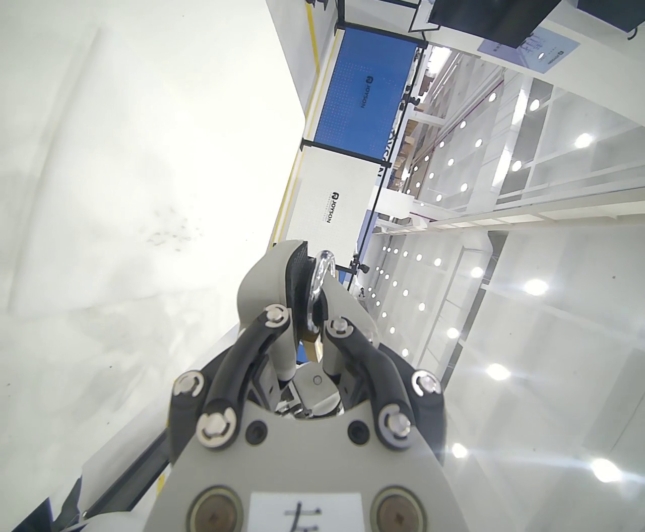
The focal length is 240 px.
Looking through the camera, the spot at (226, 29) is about 0.24 m away.
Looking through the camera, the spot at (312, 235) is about 3.37 m away.
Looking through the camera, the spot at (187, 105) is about 0.23 m away.
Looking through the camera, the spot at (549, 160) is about 5.09 m away.
